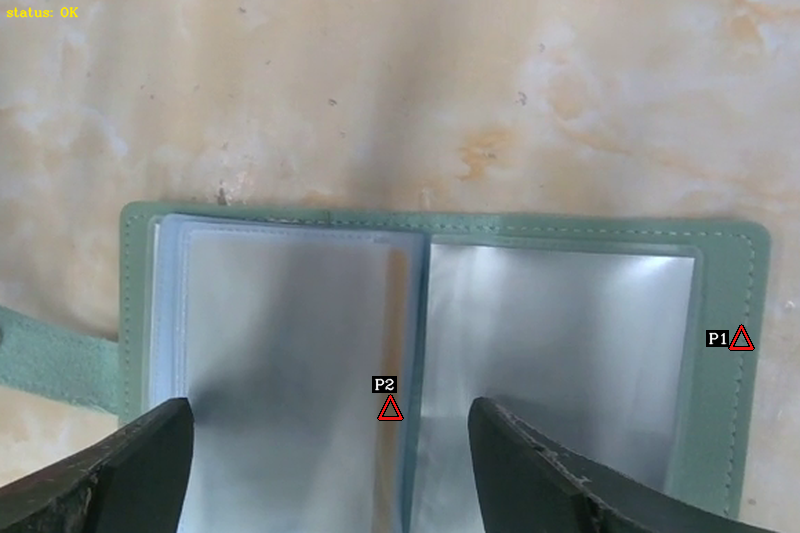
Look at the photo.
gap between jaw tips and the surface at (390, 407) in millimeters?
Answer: 15 mm
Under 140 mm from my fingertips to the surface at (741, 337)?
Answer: yes
